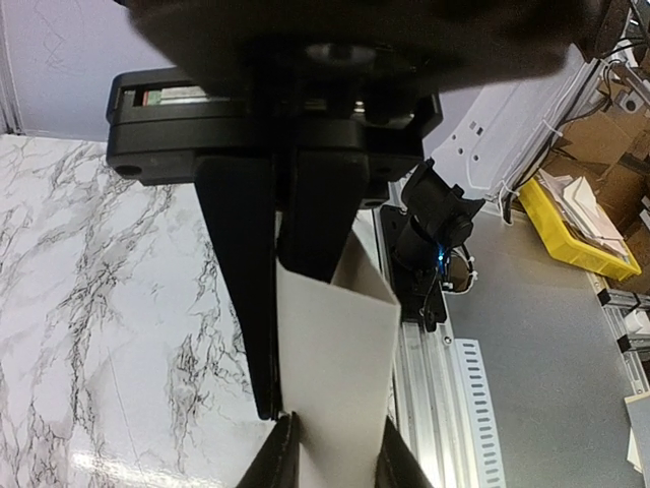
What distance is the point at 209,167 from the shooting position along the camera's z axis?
3.07 inches

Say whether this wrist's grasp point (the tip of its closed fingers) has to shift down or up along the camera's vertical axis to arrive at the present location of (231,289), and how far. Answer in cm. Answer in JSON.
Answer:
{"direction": "up", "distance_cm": 4.3}

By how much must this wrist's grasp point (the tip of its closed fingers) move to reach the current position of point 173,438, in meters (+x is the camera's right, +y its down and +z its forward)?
(-0.139, 0.110, 0.155)

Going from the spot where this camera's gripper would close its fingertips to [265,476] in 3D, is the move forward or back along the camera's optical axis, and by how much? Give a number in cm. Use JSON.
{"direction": "back", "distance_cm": 3.1}

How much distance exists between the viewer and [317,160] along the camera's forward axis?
82mm

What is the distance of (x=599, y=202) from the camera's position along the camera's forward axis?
6.742 ft

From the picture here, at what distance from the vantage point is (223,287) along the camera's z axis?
362mm

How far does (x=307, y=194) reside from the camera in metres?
0.084

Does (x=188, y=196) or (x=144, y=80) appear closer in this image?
(x=144, y=80)

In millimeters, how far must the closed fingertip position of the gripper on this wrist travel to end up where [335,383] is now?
24

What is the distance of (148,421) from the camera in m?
0.250

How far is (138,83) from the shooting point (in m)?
0.077

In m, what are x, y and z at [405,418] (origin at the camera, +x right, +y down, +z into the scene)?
(0.076, 0.171, 0.318)

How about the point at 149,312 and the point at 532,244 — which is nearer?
the point at 149,312

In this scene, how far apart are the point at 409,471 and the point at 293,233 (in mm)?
63

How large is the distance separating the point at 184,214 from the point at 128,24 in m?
0.319

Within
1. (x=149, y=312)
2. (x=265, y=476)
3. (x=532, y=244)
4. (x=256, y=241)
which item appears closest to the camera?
(x=265, y=476)

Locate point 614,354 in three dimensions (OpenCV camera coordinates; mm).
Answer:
(521, 189, 463)

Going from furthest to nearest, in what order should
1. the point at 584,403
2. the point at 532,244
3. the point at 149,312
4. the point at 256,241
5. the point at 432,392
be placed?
the point at 532,244 → the point at 584,403 → the point at 432,392 → the point at 149,312 → the point at 256,241

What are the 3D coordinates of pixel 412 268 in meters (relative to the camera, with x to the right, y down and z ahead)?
(0.104, 0.023, 0.429)

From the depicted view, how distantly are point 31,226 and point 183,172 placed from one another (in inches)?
16.75

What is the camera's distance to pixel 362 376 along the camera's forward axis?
2.95 inches

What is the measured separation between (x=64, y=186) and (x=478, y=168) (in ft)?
1.753

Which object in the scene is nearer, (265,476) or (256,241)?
(265,476)

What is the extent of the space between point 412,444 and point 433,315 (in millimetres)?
162

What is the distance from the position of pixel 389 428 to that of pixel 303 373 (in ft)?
0.088

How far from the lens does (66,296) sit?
29.4 centimetres
